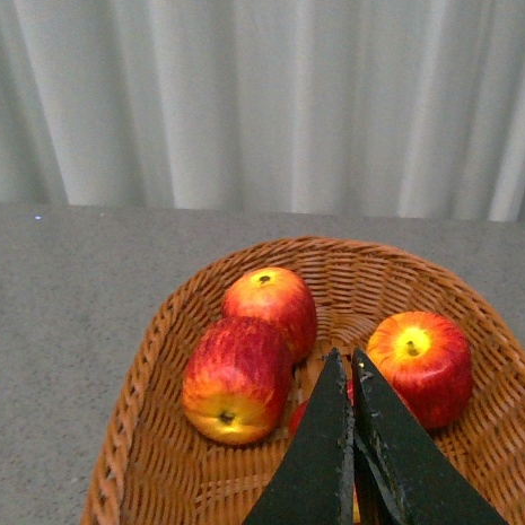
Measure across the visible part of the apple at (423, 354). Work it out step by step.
Real size: about 6.9 cm
Opposite edges: (393, 315), (465, 408)
Size in the image = sqrt((465 - 393)^2 + (408 - 315)^2) = 118 px
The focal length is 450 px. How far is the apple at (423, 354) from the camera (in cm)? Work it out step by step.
Distance = focal length * real size / size in the image = 450 * 6.9 / 118 = 26.3 cm
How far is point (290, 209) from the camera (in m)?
0.603
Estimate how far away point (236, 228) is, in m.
0.559
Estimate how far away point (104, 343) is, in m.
0.375
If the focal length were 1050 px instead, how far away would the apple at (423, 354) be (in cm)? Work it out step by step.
Distance = focal length * real size / size in the image = 1050 * 6.9 / 118 = 61.4 cm
